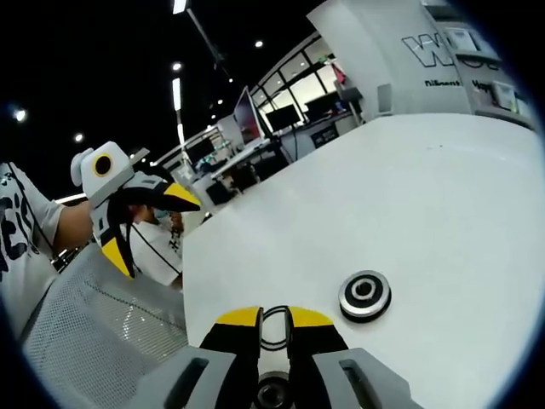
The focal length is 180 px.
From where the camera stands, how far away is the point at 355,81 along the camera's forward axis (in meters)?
1.654

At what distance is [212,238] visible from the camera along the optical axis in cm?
39.7

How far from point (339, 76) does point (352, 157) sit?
2.193m

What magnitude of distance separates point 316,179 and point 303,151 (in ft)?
5.607

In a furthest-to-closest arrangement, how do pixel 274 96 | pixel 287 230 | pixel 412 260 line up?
pixel 274 96
pixel 287 230
pixel 412 260

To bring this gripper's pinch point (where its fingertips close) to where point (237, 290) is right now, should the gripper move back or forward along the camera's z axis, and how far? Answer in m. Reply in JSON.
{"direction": "forward", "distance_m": 0.088}

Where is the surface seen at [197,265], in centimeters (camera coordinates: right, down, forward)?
(-15.0, 9.3, 32.1)

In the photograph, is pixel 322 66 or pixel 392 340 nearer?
pixel 392 340

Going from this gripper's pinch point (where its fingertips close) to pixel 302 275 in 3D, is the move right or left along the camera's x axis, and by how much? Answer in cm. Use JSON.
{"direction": "right", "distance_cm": 2.8}

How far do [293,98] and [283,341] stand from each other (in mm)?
4350

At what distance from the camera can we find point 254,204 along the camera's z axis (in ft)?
1.500

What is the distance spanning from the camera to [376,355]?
0.083 meters

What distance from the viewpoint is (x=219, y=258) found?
11.93 inches

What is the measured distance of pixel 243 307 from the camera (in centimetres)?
18.5

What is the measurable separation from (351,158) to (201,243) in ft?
1.418

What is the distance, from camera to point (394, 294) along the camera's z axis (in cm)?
11.5

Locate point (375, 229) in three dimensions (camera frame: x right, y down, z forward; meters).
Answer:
(0.121, 0.014, 0.188)

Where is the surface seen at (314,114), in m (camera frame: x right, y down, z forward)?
(0.564, -1.426, 2.139)

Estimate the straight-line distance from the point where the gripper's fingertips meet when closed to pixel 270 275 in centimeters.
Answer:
8.6

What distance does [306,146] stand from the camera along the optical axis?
1924 mm

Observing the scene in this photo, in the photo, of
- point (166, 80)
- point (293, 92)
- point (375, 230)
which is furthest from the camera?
point (293, 92)

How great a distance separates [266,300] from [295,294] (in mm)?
34

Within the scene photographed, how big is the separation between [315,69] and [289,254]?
3757 millimetres

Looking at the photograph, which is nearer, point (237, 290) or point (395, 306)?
point (395, 306)

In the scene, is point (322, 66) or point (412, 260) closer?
point (412, 260)

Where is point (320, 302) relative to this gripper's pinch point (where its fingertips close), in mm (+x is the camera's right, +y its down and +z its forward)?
(39, 16, 23)

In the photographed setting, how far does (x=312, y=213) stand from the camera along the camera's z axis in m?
0.289
